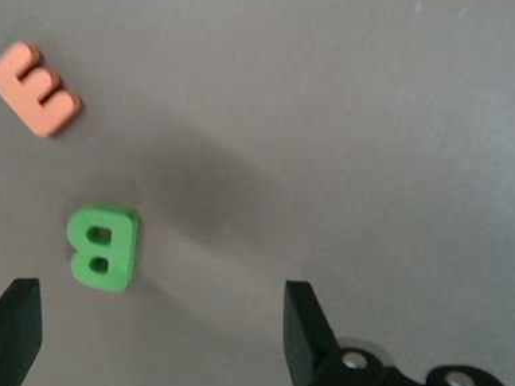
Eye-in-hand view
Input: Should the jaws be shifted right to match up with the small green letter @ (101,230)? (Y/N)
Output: N
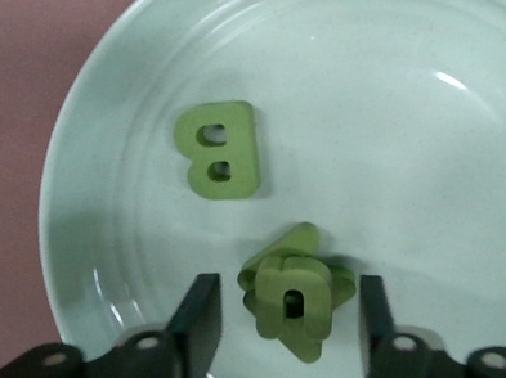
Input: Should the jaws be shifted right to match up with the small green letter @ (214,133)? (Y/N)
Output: N
